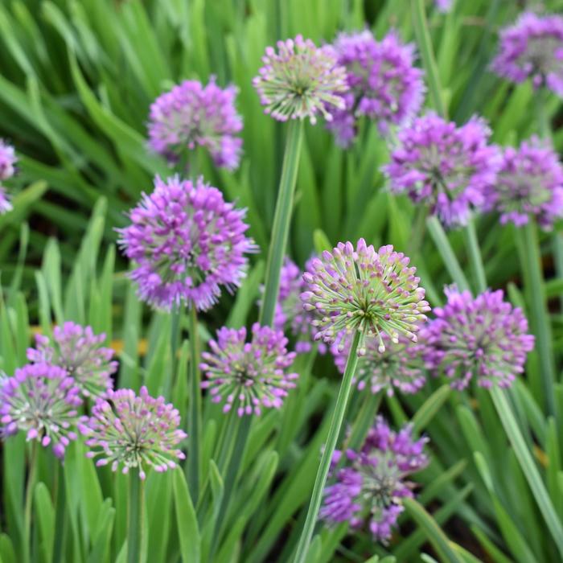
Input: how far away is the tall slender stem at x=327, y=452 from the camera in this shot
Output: That's 18.4 in.
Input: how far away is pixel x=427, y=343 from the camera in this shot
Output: That's 23.2 in.
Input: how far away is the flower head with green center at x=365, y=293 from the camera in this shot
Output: That's 17.8 in.
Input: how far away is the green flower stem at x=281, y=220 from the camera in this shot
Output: That's 21.9 in.
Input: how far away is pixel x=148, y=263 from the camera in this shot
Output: That's 21.4 in.
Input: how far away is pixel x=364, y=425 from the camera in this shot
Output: That's 23.8 in.
